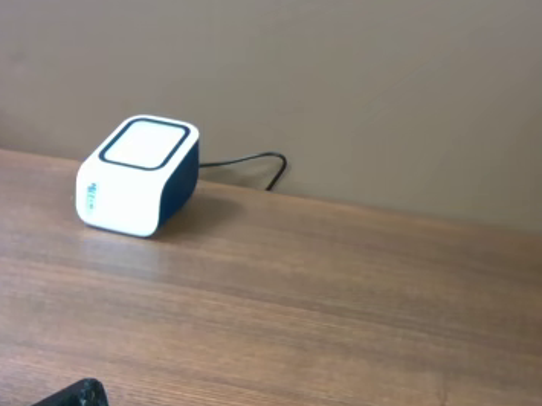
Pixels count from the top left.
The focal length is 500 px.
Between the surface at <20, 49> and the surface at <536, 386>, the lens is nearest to the surface at <536, 386>.
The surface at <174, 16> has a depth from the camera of 59 cm.
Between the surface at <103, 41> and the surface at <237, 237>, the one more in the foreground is the surface at <237, 237>.
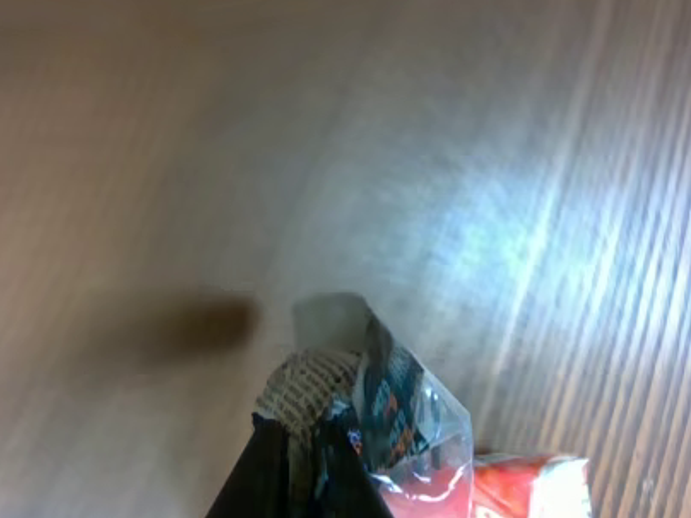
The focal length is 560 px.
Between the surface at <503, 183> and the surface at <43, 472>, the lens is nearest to the surface at <43, 472>.
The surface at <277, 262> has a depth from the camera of 16 cm.
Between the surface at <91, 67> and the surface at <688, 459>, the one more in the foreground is the surface at <91, 67>.
